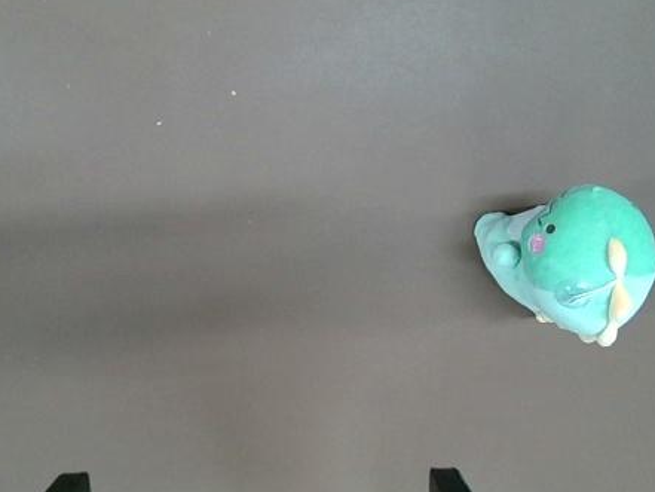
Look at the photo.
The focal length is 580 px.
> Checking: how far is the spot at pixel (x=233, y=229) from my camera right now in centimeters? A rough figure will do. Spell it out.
sixty-two centimetres
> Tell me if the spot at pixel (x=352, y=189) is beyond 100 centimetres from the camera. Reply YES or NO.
NO
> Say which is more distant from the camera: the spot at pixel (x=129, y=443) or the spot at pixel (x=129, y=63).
the spot at pixel (x=129, y=443)
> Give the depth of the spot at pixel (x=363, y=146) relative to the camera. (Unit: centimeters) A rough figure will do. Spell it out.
sixty centimetres
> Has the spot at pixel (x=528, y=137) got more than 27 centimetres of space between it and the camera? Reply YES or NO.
YES
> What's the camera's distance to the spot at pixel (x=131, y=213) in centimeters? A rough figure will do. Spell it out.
sixty-one centimetres
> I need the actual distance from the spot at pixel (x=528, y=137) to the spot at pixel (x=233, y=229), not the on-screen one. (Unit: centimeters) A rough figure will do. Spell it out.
thirty-two centimetres
